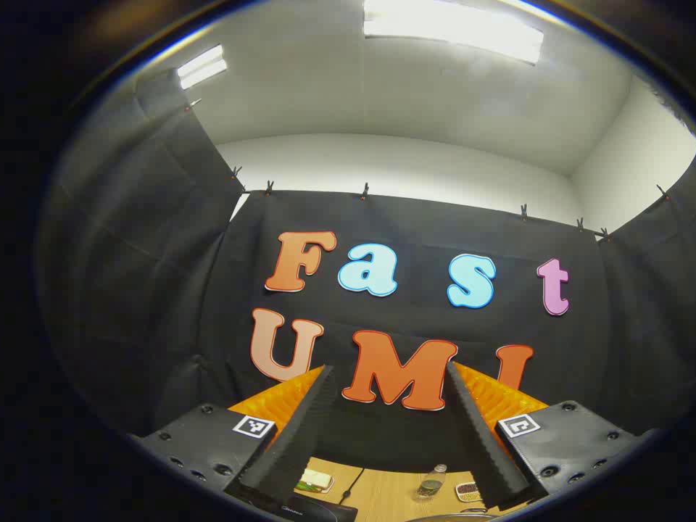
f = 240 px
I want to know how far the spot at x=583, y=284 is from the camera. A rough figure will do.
about 62 centimeters
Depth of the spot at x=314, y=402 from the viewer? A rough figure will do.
about 10 centimeters
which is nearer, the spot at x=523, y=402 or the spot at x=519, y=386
the spot at x=523, y=402
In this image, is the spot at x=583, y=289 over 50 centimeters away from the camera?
yes
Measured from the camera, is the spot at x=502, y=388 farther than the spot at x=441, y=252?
no
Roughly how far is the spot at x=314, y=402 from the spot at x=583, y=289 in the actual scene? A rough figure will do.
about 116 centimeters
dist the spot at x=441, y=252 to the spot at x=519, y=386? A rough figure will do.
about 64 centimeters
